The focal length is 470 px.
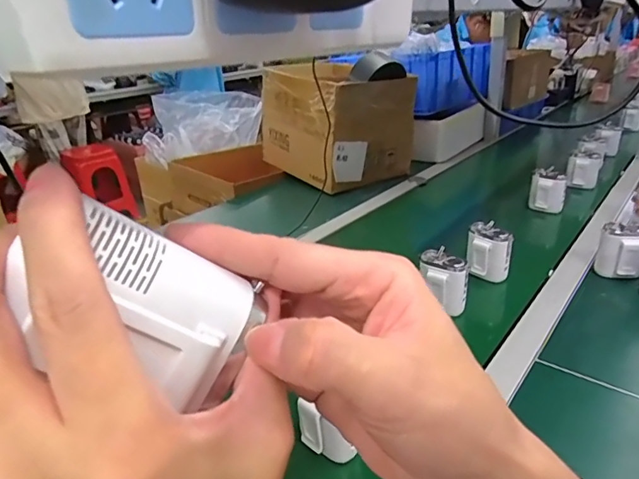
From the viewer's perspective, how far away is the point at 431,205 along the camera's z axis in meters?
1.322

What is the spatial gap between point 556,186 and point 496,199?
1.384ft

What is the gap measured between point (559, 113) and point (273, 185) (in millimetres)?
1599

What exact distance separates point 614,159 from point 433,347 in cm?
154.6

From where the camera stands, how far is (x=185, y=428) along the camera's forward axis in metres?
0.131

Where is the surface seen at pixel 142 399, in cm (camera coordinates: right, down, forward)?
(-4.4, 4.0, 11.9)

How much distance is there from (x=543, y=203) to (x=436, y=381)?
3.198ft

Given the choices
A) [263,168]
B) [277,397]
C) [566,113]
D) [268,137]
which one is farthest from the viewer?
[566,113]

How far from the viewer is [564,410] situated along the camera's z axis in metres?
0.531

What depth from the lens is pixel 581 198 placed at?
1.153 meters

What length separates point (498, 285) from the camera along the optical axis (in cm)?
77.8

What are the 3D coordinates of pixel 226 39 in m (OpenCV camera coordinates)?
(-0.028, -0.059, 0.140)

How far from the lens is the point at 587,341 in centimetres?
61.7

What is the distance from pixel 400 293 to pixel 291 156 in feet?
3.742

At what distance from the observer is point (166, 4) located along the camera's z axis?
0.123m

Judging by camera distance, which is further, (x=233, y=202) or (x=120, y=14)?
(x=233, y=202)

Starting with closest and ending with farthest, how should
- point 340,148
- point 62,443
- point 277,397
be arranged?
point 62,443 → point 277,397 → point 340,148

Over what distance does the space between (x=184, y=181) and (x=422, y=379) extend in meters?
1.253

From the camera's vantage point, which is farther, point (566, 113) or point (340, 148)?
point (566, 113)

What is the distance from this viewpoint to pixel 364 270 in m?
0.176

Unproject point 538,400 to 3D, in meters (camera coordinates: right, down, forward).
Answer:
(0.253, 0.186, 0.549)

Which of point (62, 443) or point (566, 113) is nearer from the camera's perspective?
point (62, 443)

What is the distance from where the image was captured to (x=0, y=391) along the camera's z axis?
0.362 feet
